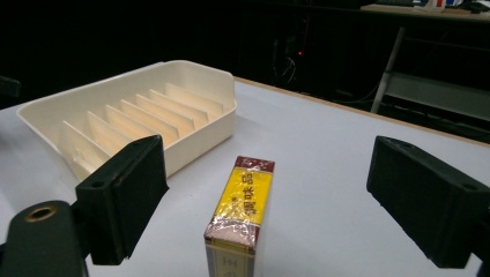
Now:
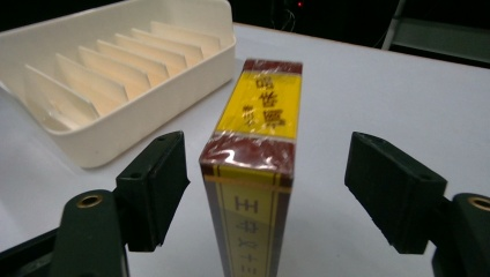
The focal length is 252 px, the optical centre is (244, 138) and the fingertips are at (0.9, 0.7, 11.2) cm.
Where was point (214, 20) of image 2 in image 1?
[218, 86]
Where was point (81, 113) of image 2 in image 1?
[101, 161]
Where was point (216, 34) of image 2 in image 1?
[220, 99]
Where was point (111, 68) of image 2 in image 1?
[131, 126]
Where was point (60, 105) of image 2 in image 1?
[84, 152]
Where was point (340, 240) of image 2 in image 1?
out of view
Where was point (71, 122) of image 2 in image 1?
[91, 168]
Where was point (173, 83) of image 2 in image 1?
[182, 143]
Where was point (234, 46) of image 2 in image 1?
[234, 110]
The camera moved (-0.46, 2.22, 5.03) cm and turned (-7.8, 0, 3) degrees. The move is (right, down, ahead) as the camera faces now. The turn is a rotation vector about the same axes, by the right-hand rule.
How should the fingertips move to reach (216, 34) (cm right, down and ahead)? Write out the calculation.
Same point in image 1: (220, 99)
Lens distortion: small
With the camera's turn undone = (220, 99) rotated by (7.8, 0, -3) degrees = (216, 64)
Disparity in y = 64 - 34 = 30 px
Pixels from centre = 64 - 138 = -74 px
Depth = (focal length · move down - pixels from centre · move ahead) / disparity = (252 · 2.22 - (-74) · 5.03) / 30 = (559.44 - (-372.22)) / 30 = 931.66 / 30 = 31.1 cm
Right of the camera = (x - centre x) · depth / focal length = (216 - 244) · 31.1 / 252 = -3.5 cm
Down from the camera = (y - centre y) · depth / focal length = (34 - 138) · 31.1 / 252 = -12.8 cm
From the fingertips = (right, down, depth) - fingertips = (-3.5, -12.8, 31.1) - (0.9, 0.7, 11.2) = (-4.4, -13.5, 19.9) cm
Between the fingers? no
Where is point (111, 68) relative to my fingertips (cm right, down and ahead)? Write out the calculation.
Same point in image 1: (131, 126)
Lens distortion: small
With the camera's turn undone = (131, 126) rotated by (7.8, 0, -3) degrees = (128, 97)
Disparity in y = 97 - 68 = 29 px
Pixels from centre = 97 - 138 = -41 px
Depth = (focal length · move down - pixels from centre · move ahead) / disparity = (252 · 2.22 - (-41) · 5.03) / 29 = (559.44 - (-206.23)) / 29 = 765.67 / 29 = 26.4 cm
Right of the camera ≈ -14.1 cm
Down from the camera ≈ -7.4 cm
From the fingertips = (right, down, depth) - fingertips = (-14.1, -7.4, 26.4) - (0.9, 0.7, 11.2) = (-15.0, -8.1, 15.2) cm
Between the fingers? no
